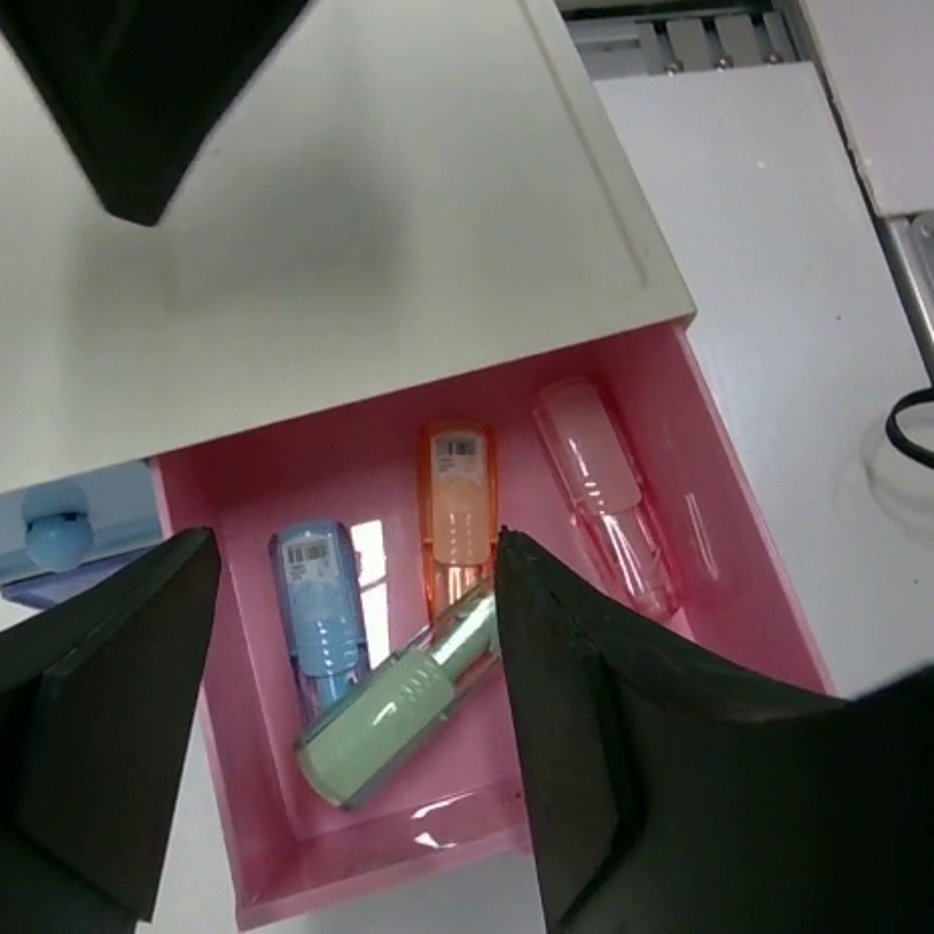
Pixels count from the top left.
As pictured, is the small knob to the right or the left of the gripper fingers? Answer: left
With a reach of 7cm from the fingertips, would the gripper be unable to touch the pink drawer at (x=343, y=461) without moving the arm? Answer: yes
